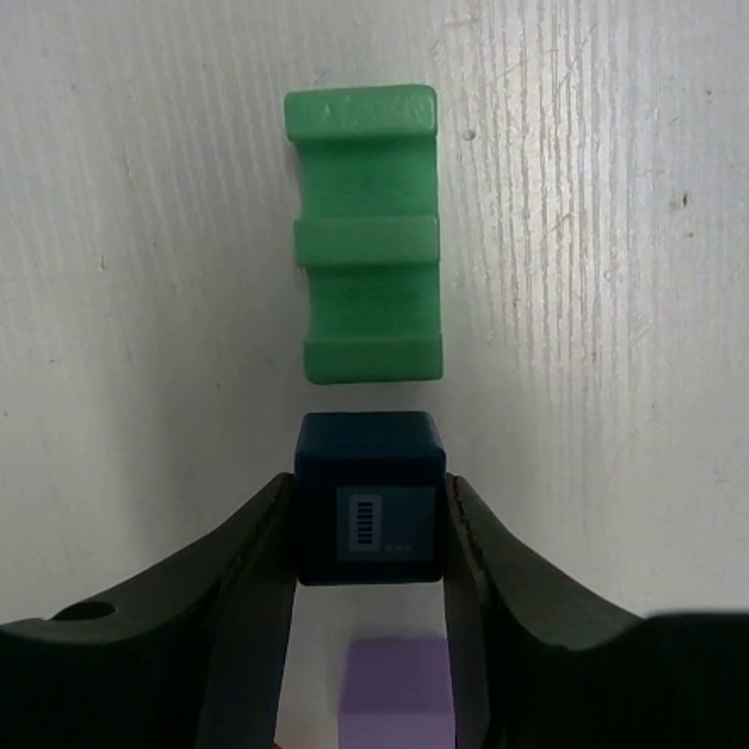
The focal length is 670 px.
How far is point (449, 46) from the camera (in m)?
0.152
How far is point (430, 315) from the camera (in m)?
0.143
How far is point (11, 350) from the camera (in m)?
0.174
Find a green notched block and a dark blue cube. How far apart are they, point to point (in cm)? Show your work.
Green notched block: pixel (364, 140), depth ≈ 13.4 cm
Dark blue cube: pixel (369, 467), depth ≈ 12.9 cm
Difference across the image ≈ 6.6 cm
Depth difference = 13.4 - 12.9 = 0.5 cm
Straight-line distance = sqrt(difference across the image^2 + depth difference^2) = sqrt(6.6^2 + 0.5^2) = 6.6 cm
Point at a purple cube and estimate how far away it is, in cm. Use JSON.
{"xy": [398, 697], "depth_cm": 17.1}
